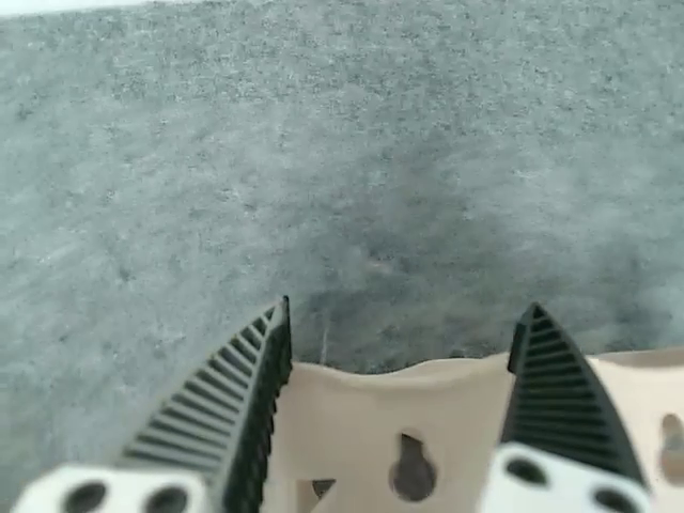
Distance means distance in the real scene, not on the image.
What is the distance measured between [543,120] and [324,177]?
0.090 meters

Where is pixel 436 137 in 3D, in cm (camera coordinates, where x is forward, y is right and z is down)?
(19.4, 4.2, -4.6)

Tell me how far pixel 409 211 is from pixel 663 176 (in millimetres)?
101

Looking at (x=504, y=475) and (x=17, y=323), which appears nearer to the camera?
(x=504, y=475)

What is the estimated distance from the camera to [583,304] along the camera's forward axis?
0.186 metres

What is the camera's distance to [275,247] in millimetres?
189

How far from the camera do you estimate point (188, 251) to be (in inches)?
7.38

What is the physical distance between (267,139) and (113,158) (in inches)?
2.37

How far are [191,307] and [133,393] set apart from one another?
1.47 inches

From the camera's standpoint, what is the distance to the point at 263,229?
189 mm

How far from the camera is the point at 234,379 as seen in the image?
0.100 meters

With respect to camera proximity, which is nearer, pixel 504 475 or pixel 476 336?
pixel 504 475

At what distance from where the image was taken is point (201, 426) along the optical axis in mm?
89

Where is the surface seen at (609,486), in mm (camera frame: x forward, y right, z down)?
(71, 40, 34)

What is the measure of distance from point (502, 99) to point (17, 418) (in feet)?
0.724

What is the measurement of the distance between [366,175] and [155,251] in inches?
3.42

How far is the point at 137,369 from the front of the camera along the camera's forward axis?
0.593ft

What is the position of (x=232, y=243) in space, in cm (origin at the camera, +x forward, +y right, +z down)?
(18.8, -3.9, -0.3)

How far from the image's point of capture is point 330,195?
19.2 cm

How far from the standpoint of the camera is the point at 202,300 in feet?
0.607
